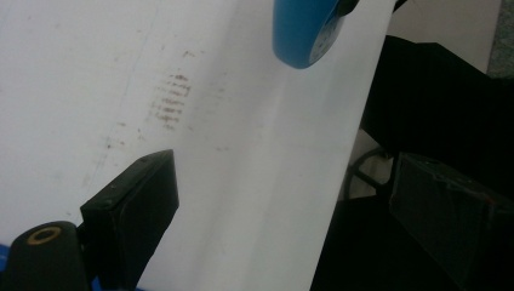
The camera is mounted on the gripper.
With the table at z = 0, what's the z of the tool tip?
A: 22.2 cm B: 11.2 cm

A

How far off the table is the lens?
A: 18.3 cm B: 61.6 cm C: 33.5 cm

C

